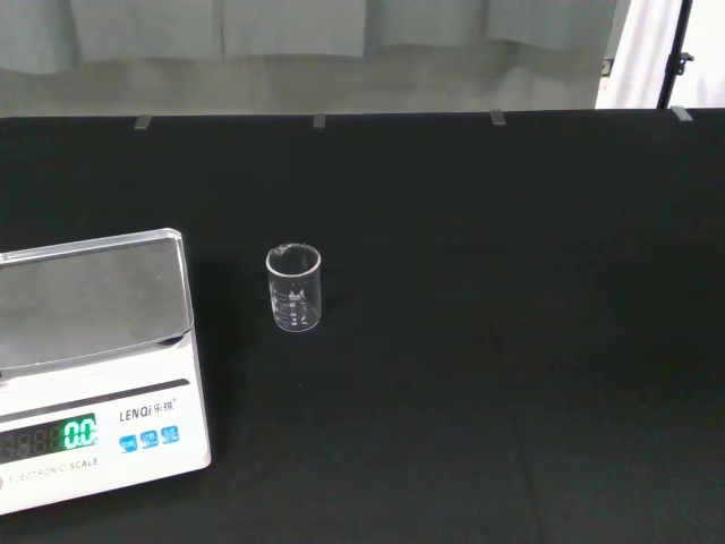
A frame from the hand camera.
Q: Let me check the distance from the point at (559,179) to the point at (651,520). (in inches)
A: 19.5 in
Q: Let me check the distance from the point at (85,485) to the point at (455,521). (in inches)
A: 11.4 in
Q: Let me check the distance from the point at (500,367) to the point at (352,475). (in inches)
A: 7.3 in
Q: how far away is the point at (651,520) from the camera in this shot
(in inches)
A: 21.5 in
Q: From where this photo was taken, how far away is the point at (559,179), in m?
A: 0.926 m
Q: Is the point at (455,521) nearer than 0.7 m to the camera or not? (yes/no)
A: yes
